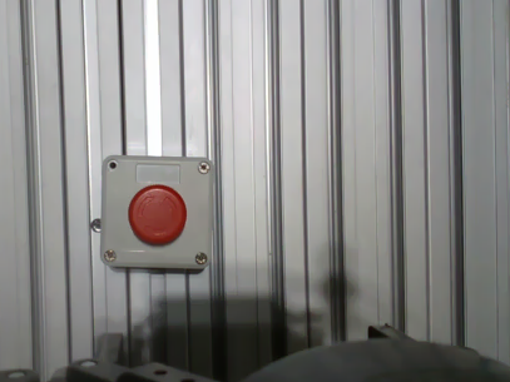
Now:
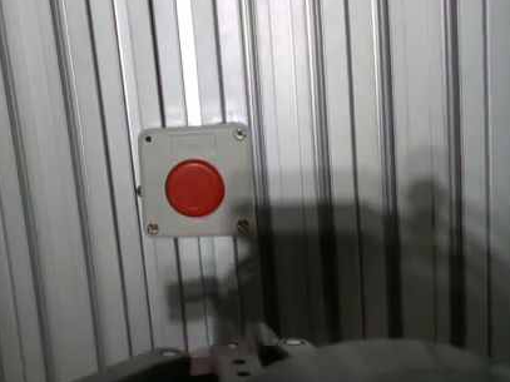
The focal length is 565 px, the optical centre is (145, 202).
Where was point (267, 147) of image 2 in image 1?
[223, 189]
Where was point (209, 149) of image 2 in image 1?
[174, 179]
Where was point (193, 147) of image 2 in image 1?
[157, 175]
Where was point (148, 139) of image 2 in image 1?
[113, 165]
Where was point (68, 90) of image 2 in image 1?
[31, 114]
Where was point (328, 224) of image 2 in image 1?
[276, 270]
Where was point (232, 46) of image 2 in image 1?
[197, 90]
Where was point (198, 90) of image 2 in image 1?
[161, 128]
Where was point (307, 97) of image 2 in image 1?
[264, 145]
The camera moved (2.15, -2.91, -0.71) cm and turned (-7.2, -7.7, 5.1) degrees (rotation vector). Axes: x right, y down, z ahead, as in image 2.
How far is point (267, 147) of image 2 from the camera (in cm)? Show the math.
In image 1: (223, 189)
Lens distortion: small
Corrected for the turn = (223, 189) rotated by (7.2, 7.7, -5.1) degrees = (299, 105)
Shift in y = 105 - 147 = -42 px
Pixels from centre = 105 - 202 = -97 px
Depth = (focal length × move down - pixels from centre × move ahead) / shift = (565 × (-2.91) - (-97) × (-0.71)) / (-42) = (-1644.15 - 68.87) / (-42) = -1713.02 / (-42) = 40.8 cm
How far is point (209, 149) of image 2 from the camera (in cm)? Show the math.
In image 1: (174, 179)
Lens distortion: small
Corrected for the turn = (174, 179) rotated by (7.2, 7.7, -5.1) degrees = (247, 100)
Shift in y = 100 - 149 = -49 px
Pixels from centre = 100 - 202 = -102 px
Depth = (focal length × move down - pixels from centre × move ahead) / shift = (565 × (-2.91) - (-102) × (-0.71)) / (-49) = (-1644.15 - 72.42) / (-49) = -1716.57 / (-49) = 35.0 cm
